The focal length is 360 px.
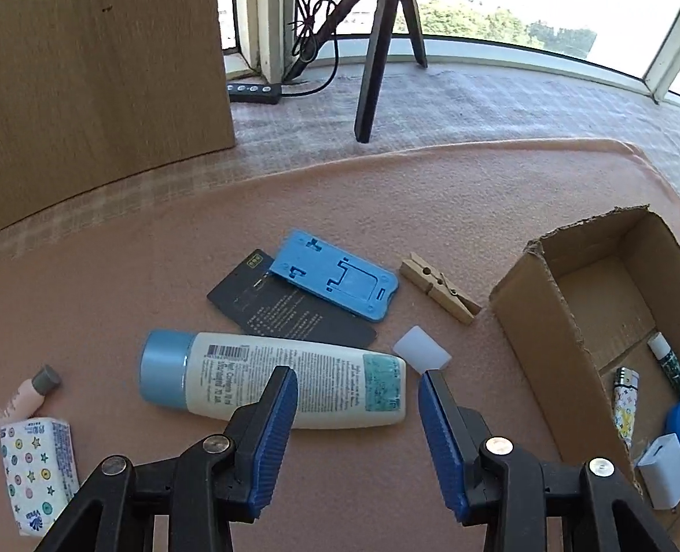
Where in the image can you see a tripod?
(385, 33)

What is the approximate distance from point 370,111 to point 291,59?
133 mm

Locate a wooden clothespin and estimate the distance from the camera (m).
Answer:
[440,288], 0.217 m

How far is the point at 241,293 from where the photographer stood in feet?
0.719

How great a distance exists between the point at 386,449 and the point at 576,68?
2.260ft

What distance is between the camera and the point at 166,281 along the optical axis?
0.221m

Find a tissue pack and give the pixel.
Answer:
(38, 466)

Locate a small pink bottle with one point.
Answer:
(25, 397)

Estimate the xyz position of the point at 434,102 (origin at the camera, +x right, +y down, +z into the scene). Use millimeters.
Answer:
(102, -194, 352)

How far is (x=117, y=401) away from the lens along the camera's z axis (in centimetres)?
17.9

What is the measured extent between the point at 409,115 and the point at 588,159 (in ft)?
0.727

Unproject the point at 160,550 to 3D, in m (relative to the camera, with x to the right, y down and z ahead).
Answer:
(-0.104, 0.153, 0.137)

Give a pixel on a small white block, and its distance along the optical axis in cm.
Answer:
(420,350), 19.7 cm

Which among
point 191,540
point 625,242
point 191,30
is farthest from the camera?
point 625,242

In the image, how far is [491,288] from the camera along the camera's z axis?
232 millimetres

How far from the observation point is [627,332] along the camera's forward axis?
0.696ft

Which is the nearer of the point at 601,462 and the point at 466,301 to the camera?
the point at 601,462

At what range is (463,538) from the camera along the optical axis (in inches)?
5.93

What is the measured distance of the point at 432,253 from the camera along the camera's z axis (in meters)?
0.244

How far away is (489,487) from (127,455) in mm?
196

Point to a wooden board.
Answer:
(54, 33)

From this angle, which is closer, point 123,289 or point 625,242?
point 123,289

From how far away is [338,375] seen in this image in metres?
0.174
